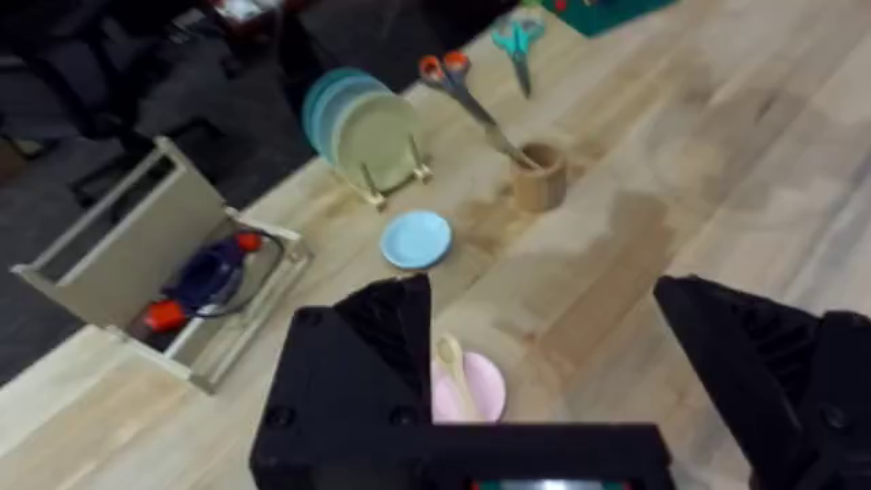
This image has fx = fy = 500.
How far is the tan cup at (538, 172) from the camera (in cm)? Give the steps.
True size ≈ 7.6 cm
Edges: (538, 142), (538, 211)
Apparent size = 211 − 142 = 69 px
Depth = focal length × true size / apparent size = 500 × 7.6 / 69 = 55.1 cm
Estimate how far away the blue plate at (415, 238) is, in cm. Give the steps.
True size ≈ 7.9 cm
Edges: (381, 240), (451, 240)
Apparent size = 451 − 381 = 70 px
Depth = focal length × true size / apparent size = 500 × 7.9 / 70 = 56.4 cm
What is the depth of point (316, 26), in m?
2.69
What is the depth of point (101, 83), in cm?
170.0
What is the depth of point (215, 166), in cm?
223.2
